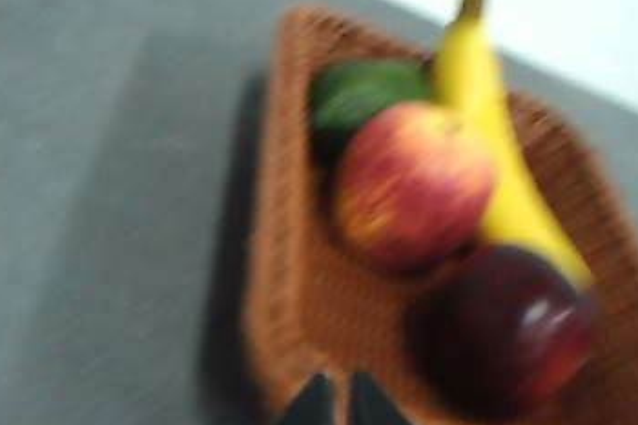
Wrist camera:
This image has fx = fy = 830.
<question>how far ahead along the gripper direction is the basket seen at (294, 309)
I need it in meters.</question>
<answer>0.11 metres</answer>
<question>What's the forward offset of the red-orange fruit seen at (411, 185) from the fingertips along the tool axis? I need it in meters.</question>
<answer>0.22 metres</answer>
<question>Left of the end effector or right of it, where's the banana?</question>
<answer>right</answer>
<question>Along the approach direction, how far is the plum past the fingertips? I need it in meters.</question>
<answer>0.16 metres</answer>
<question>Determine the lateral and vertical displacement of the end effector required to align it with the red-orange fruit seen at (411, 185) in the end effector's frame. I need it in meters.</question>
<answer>0.03 metres right and 0.04 metres down</answer>
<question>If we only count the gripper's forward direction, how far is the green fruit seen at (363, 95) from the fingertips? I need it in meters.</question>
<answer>0.29 metres</answer>
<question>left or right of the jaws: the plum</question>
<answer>right</answer>
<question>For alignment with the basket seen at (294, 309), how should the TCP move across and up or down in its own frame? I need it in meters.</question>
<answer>0.01 metres left and 0.04 metres down</answer>
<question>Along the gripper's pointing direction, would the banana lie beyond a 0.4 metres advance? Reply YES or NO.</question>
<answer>NO</answer>
